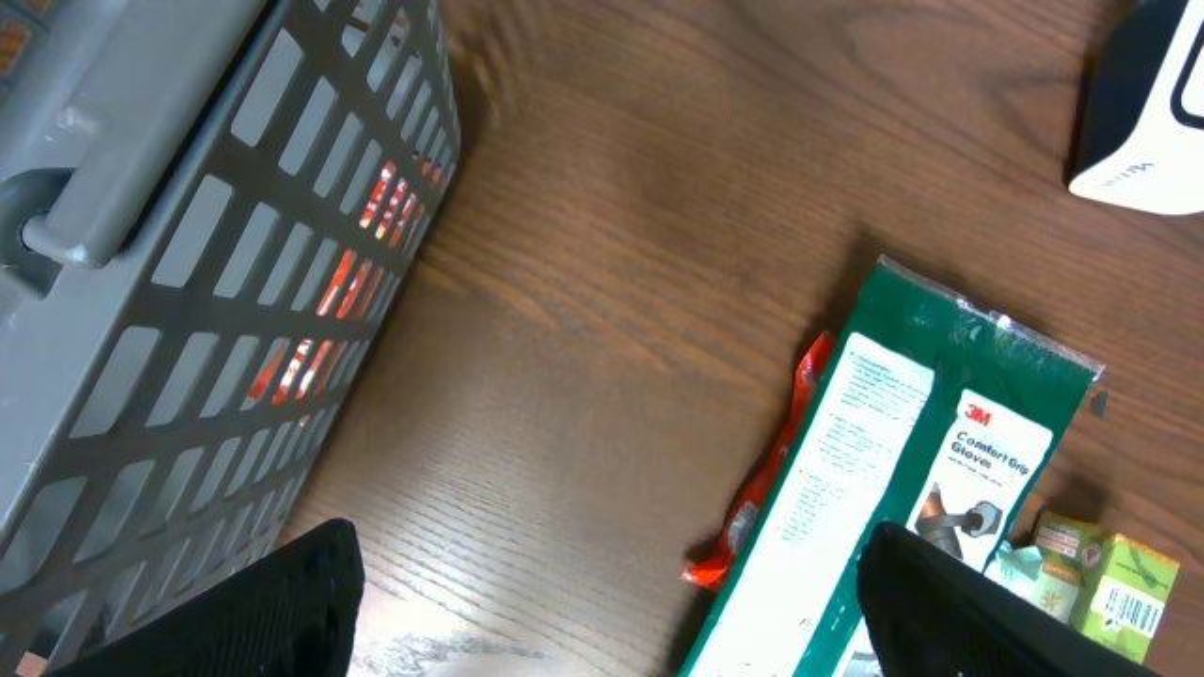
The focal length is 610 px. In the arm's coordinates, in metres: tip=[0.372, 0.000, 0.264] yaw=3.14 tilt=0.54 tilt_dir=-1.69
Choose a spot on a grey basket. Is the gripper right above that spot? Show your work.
Grey basket: at (185, 339)
Going straight down, the gripper lands at: (572, 433)
Offset right in the image ≈ -0.097 m
Offset up in the image ≈ 0.037 m
Image right, in the arm's axes = (cos(yaw), sin(yaw)) = (cos(3.14), sin(3.14)) = (-1.000, 0.002)
Image up, in the arm's axes = (-sin(yaw), cos(yaw)) = (-0.002, -1.000)
Move = offset right · image right + offset up · image up = -0.097 · (-1.000, 0.002) + 0.037 · (-0.002, -1.000) = (0.097, -0.037) m
Target = tip + move = (0.372, 0.000) + (0.097, -0.037) = (0.469, -0.037) m
Length of the move = √(0.097² + (-0.037)²) = 0.104 m
Lined up (within 0.02 m)? 0.104 ≥ 0.02, so no
